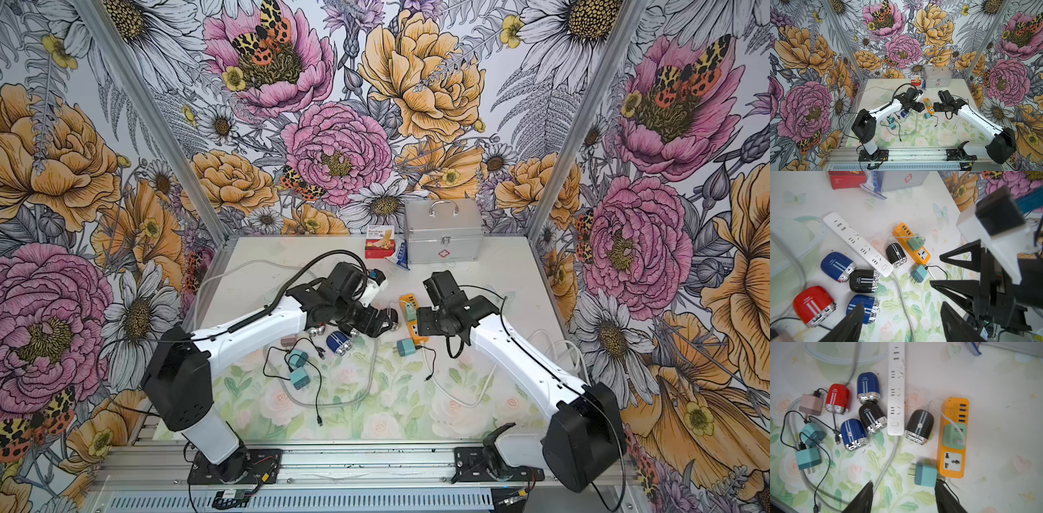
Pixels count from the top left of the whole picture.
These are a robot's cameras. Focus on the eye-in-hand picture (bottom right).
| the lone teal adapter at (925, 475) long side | 2.7 inches. |
